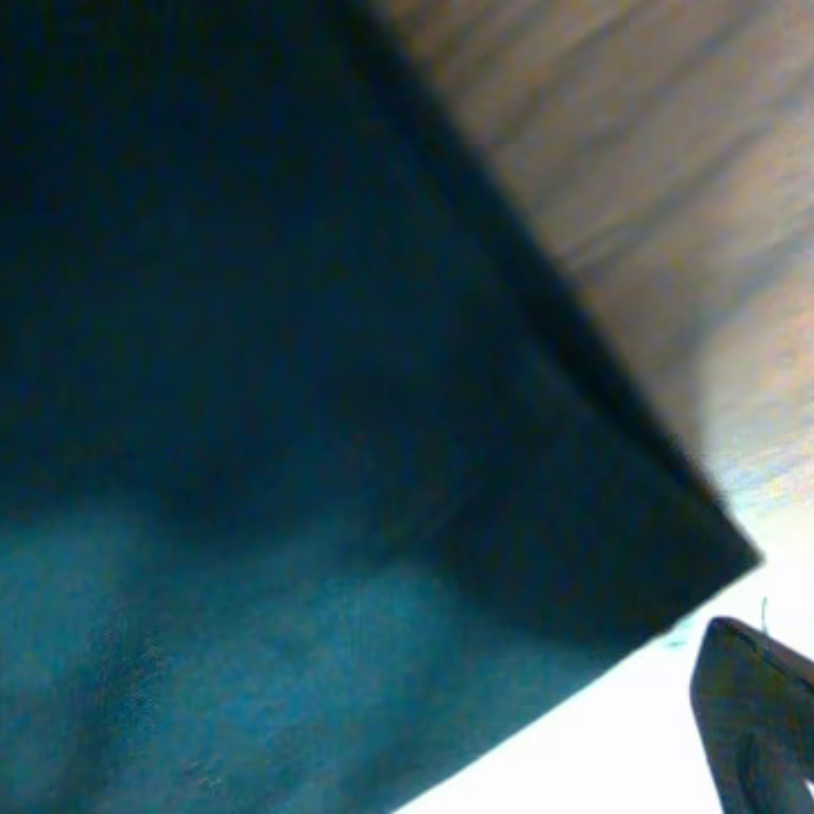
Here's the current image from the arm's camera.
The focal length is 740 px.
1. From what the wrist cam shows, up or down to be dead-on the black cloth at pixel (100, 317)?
up
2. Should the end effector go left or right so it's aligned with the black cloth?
left
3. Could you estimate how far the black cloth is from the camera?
about 8 centimetres
